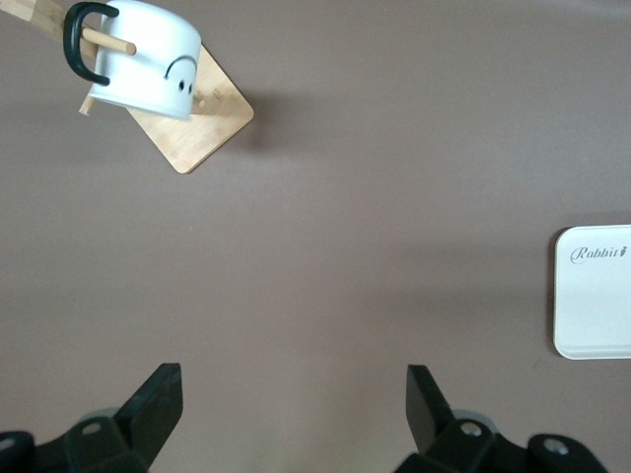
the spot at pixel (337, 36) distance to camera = 60 cm
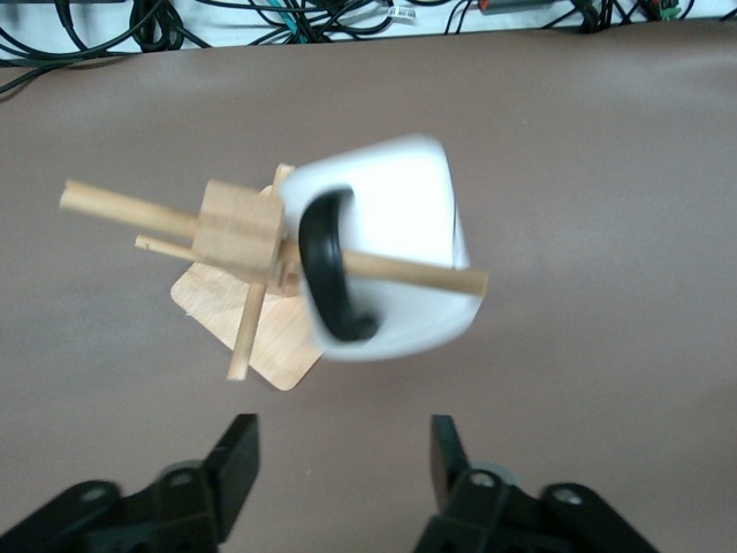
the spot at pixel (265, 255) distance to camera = 15 cm
